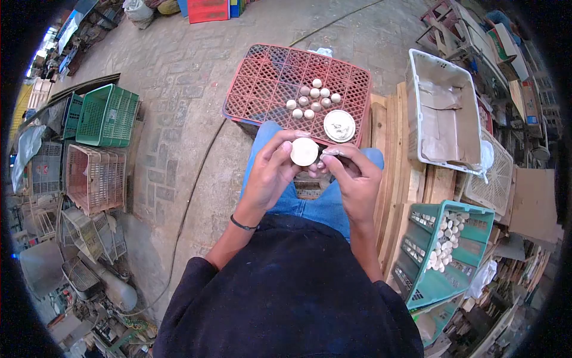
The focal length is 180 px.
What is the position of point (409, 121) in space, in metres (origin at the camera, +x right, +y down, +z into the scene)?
(0.515, -0.260, 0.628)

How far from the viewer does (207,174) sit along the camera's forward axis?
3.454 ft

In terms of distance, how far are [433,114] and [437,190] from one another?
1.125 ft

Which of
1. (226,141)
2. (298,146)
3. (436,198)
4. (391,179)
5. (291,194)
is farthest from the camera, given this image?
(226,141)

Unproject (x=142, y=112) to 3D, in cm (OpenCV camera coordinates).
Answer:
(-115.1, -55.0, 102.1)

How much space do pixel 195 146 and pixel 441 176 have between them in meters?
1.357

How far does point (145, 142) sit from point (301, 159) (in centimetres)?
139.3

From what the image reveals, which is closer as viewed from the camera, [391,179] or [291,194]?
[291,194]

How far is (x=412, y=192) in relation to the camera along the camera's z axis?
655 mm

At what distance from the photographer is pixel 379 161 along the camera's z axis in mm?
532

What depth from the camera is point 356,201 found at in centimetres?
23.4

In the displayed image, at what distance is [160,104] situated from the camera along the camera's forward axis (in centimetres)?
101.4

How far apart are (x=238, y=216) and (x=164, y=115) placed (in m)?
1.218

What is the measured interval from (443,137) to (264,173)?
82.4cm

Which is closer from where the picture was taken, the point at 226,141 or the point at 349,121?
the point at 349,121

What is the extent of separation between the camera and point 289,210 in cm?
49.3

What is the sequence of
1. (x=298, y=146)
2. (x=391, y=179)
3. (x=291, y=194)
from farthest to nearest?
(x=391, y=179) → (x=291, y=194) → (x=298, y=146)

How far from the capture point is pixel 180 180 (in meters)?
1.073

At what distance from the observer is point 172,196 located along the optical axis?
109.3 centimetres

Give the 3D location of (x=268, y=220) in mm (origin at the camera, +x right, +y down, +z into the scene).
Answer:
(-52, 97, 459)

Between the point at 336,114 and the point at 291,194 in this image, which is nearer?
the point at 291,194

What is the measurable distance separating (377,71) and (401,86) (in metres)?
0.402

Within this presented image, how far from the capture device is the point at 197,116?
1029 millimetres
